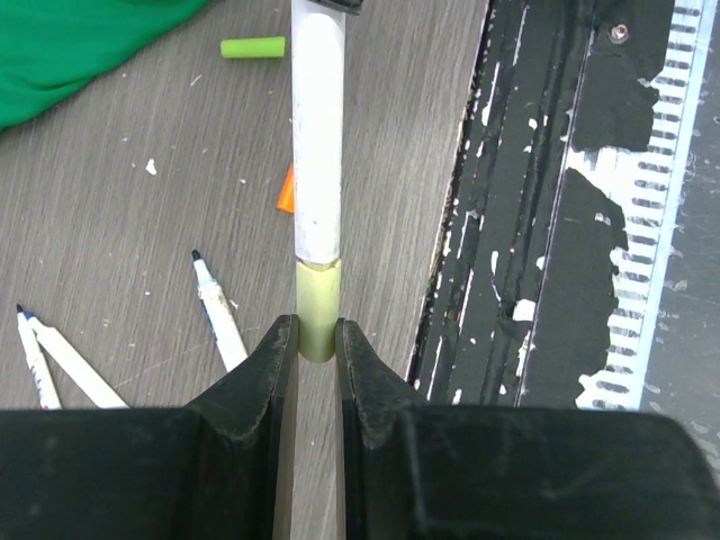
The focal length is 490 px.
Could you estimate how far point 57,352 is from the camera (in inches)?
11.55

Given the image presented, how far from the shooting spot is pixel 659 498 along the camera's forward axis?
33 mm

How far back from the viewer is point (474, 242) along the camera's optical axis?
30.3cm

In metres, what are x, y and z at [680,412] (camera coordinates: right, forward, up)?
(0.181, 0.289, -0.081)

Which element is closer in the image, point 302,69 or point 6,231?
point 302,69

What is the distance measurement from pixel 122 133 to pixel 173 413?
326 millimetres

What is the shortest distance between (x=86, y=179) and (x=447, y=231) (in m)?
0.24

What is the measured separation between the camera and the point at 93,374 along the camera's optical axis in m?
0.29

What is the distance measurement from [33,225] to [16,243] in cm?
1.7

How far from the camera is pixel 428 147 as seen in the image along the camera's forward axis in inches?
12.07

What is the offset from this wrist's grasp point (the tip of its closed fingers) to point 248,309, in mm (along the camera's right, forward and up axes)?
(-55, 152, -6)

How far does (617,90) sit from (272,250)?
0.754ft

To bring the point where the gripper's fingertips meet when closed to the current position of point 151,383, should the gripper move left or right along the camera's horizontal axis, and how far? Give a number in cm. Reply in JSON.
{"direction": "left", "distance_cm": 11.7}

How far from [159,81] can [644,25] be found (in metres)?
0.31

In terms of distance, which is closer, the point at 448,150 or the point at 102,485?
the point at 102,485

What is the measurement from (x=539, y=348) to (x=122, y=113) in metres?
0.30

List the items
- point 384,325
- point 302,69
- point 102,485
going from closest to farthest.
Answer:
point 102,485
point 302,69
point 384,325

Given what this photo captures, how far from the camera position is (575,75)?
307 millimetres

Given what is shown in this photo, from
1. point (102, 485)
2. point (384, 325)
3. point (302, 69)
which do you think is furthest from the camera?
point (384, 325)

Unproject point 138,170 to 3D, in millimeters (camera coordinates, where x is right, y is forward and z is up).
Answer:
(-146, 309, 66)

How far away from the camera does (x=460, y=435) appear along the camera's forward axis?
3.4 cm

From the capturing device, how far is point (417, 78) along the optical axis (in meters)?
0.31

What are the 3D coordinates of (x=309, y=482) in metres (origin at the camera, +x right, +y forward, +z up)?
(-0.031, 0.292, -0.129)

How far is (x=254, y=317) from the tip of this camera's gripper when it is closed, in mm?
160

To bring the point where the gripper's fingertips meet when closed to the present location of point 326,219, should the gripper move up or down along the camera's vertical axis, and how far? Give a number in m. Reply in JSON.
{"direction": "up", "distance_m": 0.032}

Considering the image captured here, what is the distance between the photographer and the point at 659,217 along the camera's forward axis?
0.30m
